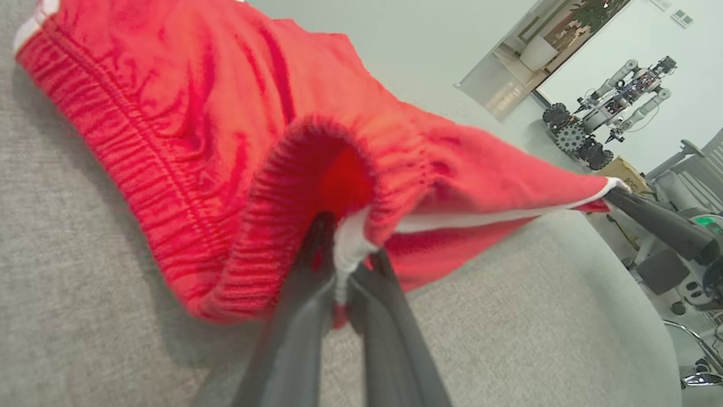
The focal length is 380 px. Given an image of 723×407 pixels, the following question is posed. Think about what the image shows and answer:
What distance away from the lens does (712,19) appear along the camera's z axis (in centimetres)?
301.6

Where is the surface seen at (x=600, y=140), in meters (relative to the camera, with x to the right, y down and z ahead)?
(1.980, -0.527, 3.243)

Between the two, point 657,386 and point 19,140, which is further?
point 657,386

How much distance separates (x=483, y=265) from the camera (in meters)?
0.25

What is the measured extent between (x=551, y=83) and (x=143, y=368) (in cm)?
440.1

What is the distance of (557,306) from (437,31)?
816mm

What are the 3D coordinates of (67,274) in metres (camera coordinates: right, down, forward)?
(-0.080, 0.019, 0.094)

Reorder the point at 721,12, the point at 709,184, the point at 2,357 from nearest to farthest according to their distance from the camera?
the point at 2,357
the point at 709,184
the point at 721,12

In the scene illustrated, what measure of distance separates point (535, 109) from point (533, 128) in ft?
2.36

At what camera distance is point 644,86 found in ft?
9.80

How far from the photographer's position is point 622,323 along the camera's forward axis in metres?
0.36

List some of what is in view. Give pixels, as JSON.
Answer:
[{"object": "garment", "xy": [238, 138]}]

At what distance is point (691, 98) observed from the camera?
3.04m

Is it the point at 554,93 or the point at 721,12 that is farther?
the point at 554,93

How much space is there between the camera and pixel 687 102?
10.010 ft

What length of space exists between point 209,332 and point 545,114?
3758 millimetres

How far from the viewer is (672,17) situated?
3.21 meters

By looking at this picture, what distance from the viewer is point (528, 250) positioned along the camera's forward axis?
31.4cm
